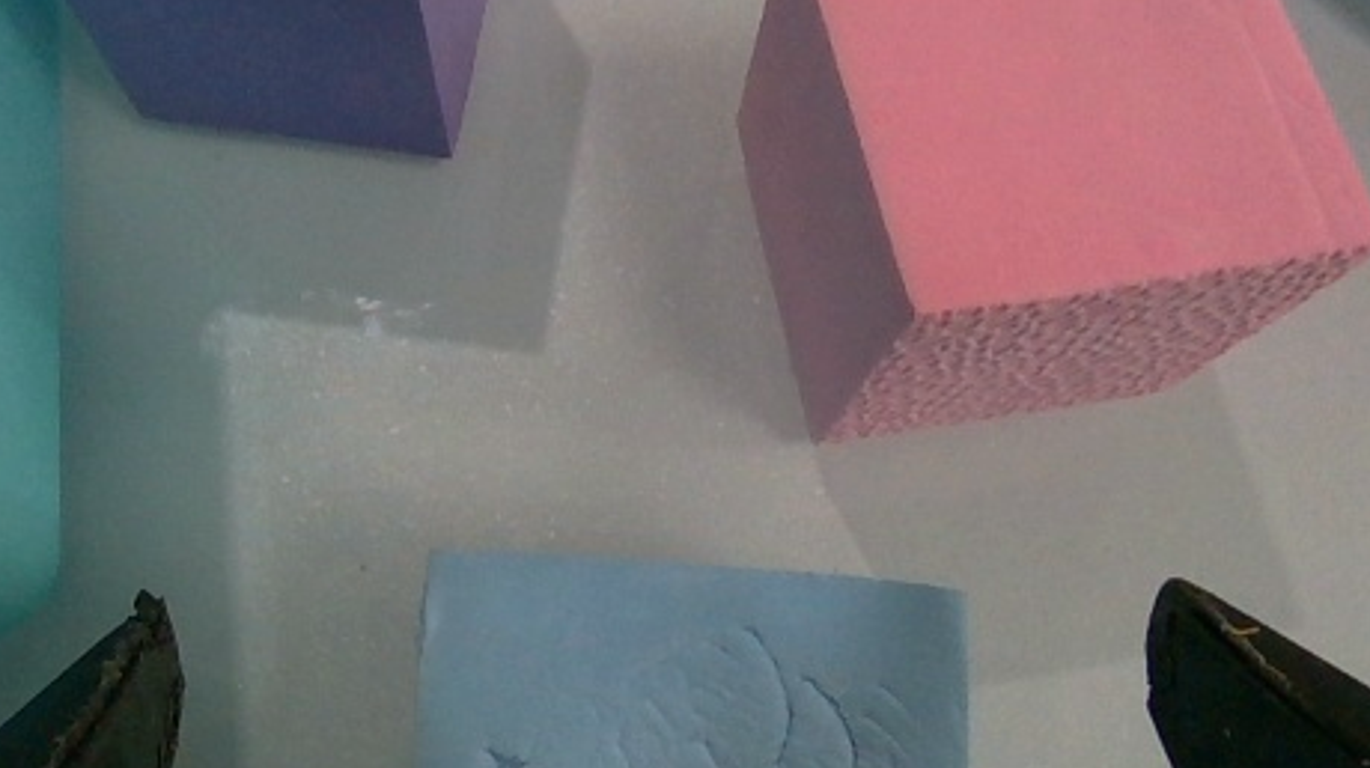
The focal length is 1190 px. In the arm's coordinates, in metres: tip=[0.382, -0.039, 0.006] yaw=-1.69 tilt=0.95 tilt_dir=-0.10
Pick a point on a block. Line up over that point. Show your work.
Block: pixel (1049, 162)
Spot straight below the gripper: (607, 652)
Gap right in the image ≈ 0.056 m
Gap up in the image ≈ 0.060 m
Image right, in the arm's axes = (cos(yaw), sin(yaw)) = (cos(-1.69), sin(-1.69)) = (-0.119, -0.993)
Image up, in the arm's axes = (-sin(yaw), cos(yaw)) = (0.993, -0.119)
Move = gap right * image right + gap up * image up = 0.056 * (-0.119, -0.993) + 0.060 * (0.993, -0.119) = (0.053, -0.063) m
Target = tip + move = (0.382, -0.039) + (0.053, -0.063) = (0.435, -0.102) m
Distance to move = sqrt(0.053^2 + (-0.063)^2) = 0.082 m
Lined up before moving (within 0.02 m)? 0.082 >= 0.02, so no
